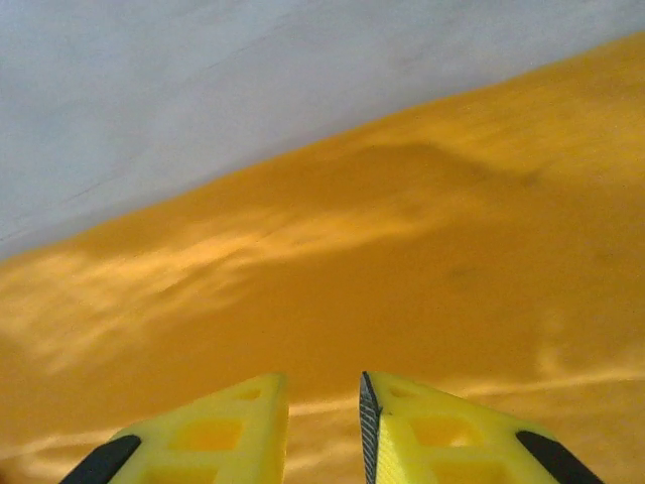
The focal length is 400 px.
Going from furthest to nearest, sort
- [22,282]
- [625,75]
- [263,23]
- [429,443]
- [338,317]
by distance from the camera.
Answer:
[22,282] > [338,317] > [263,23] > [625,75] > [429,443]

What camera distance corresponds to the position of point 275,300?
162 mm

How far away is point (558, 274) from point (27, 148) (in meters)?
0.221

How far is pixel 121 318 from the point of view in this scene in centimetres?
19.1

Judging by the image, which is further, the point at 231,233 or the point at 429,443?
the point at 231,233

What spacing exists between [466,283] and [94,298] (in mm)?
170

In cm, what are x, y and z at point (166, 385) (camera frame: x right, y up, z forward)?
(-7.3, -6.9, 19.1)

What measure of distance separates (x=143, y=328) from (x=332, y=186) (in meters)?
0.117

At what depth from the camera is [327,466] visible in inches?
7.26

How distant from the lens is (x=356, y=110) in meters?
0.133

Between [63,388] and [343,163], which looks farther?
[63,388]

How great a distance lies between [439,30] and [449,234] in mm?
64

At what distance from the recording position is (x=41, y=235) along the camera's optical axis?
190mm

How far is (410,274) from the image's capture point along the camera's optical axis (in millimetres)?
143

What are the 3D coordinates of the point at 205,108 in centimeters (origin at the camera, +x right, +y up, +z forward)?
(-4.2, 5.0, 14.8)

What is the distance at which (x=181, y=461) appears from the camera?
58 mm

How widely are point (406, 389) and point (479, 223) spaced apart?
0.075 m

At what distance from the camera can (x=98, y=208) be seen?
6.91 inches

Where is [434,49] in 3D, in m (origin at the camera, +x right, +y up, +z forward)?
(0.036, 0.060, 0.122)

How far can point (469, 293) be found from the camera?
0.139m

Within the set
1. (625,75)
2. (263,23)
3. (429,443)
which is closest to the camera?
(429,443)

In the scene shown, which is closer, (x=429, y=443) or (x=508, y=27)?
(x=429, y=443)
